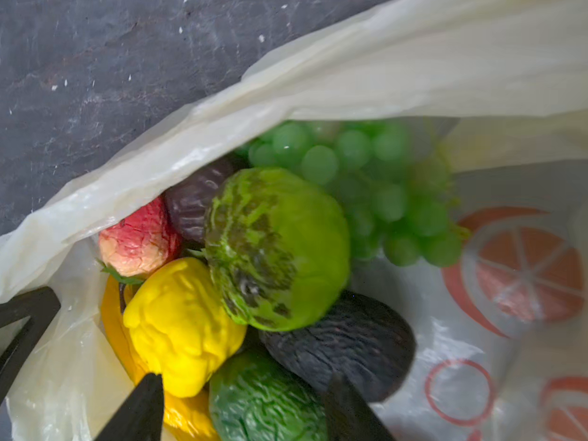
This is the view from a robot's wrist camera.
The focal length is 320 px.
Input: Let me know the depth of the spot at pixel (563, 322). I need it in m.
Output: 0.183
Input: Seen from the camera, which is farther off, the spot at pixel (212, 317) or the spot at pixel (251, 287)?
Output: spot at pixel (212, 317)
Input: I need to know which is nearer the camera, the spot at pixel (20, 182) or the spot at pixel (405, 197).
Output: spot at pixel (405, 197)
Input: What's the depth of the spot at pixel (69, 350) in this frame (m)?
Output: 0.177
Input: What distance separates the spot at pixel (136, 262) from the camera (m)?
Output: 0.174
